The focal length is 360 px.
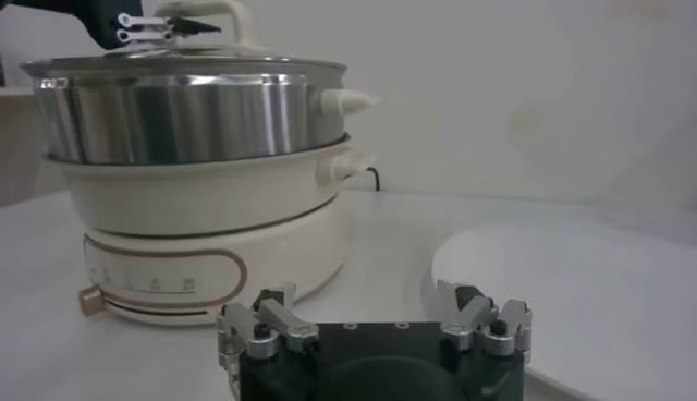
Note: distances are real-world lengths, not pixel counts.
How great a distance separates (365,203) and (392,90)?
0.209 m

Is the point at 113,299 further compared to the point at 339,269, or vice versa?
the point at 339,269

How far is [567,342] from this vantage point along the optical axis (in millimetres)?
289

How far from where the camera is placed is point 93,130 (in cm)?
26.5

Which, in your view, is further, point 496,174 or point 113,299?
point 496,174

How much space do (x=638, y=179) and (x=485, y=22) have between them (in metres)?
0.370

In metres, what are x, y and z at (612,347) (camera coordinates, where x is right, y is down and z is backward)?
(0.206, 0.112, -0.283)

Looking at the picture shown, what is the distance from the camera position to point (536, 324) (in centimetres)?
31.2

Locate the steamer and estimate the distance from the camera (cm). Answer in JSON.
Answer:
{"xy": [186, 114], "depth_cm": 26.3}

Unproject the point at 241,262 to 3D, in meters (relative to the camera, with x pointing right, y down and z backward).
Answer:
(-0.094, 0.048, -0.306)

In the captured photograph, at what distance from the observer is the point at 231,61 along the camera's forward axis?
0.263 m

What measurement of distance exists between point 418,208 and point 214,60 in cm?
42.6

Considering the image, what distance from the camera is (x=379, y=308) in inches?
13.53

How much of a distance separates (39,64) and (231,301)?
0.744ft

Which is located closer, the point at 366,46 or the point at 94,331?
the point at 94,331

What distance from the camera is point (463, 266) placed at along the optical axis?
0.394m

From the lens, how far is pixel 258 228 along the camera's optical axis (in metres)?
0.310

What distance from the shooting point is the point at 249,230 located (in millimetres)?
307
